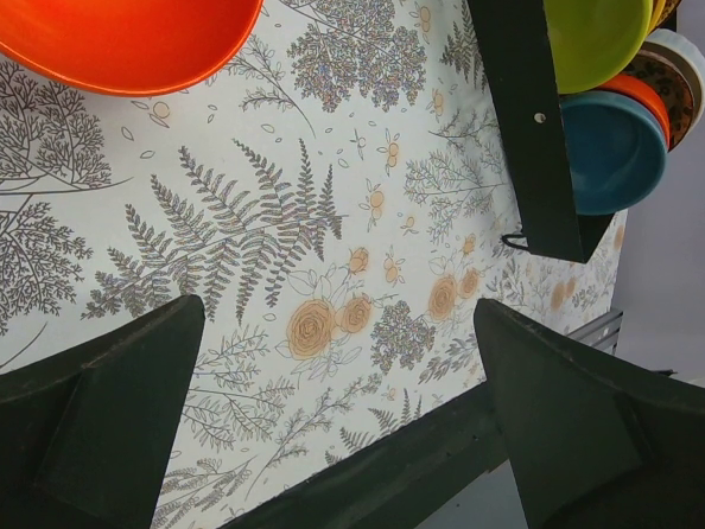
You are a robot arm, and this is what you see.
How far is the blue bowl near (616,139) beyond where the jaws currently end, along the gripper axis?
23.6 cm
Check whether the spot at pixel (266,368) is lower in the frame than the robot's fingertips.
Yes
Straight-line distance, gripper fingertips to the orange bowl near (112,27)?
12.9 cm
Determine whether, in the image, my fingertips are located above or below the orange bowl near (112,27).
Below
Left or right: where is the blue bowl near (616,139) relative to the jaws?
Right
